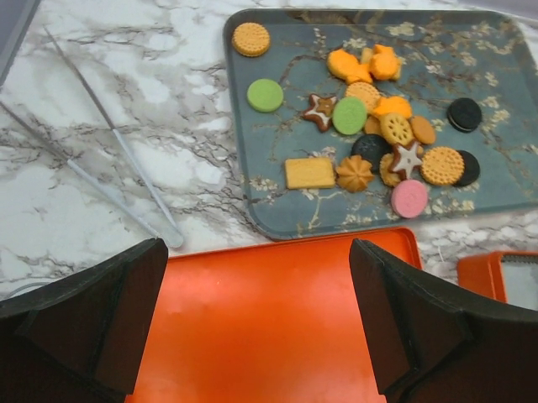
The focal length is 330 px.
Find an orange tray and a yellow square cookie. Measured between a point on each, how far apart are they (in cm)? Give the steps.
Orange tray: pixel (258, 323), depth ≈ 33.6 cm
Yellow square cookie: pixel (305, 172), depth ≈ 37.7 cm
Offset across the image ≈ 16.7 cm
Depth offset = 37.7 - 33.6 = 4.1 cm
Straight-line distance = sqrt(offset across the image^2 + depth offset^2) = sqrt(16.7^2 + 4.1^2) = 17.2 cm
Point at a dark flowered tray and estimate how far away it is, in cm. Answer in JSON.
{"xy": [460, 54], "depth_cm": 47.6}
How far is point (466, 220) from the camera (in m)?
0.405
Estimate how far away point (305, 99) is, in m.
0.414
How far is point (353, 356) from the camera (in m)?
0.341
